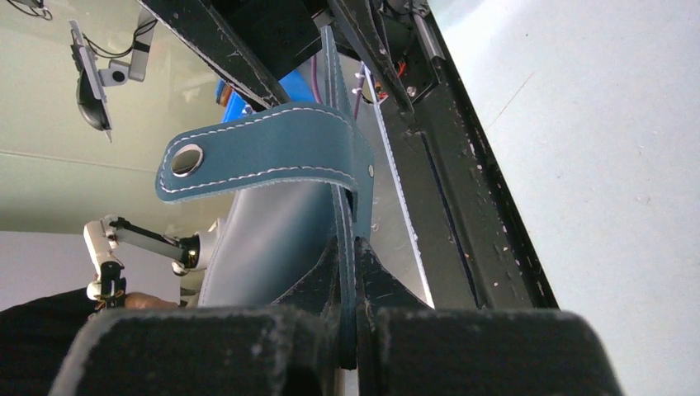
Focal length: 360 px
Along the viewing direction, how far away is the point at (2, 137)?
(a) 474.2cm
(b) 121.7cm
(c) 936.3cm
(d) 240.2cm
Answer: b
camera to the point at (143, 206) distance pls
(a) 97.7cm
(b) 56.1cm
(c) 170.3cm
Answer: c
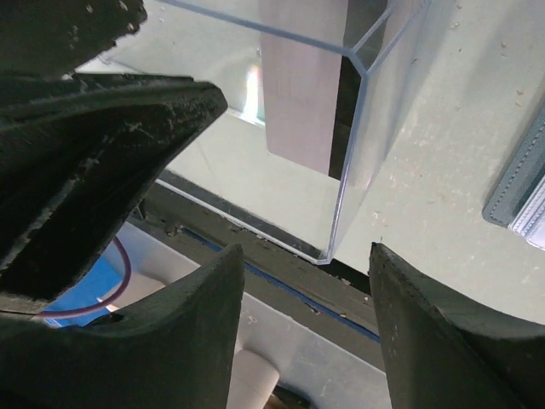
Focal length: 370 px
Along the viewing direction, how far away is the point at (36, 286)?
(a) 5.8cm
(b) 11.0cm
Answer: b
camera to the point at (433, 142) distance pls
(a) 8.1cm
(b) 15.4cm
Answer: b
